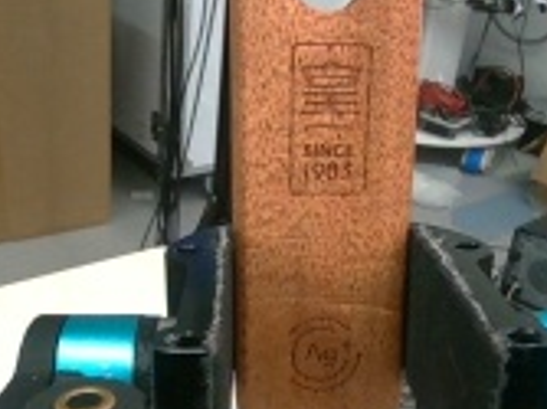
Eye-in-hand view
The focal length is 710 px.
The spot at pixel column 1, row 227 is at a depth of 7ft.
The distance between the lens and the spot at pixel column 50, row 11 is 6ft.
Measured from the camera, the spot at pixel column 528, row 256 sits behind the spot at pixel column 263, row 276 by 5ft.
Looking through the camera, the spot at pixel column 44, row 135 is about 7ft away.
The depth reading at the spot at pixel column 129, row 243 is 7ft.
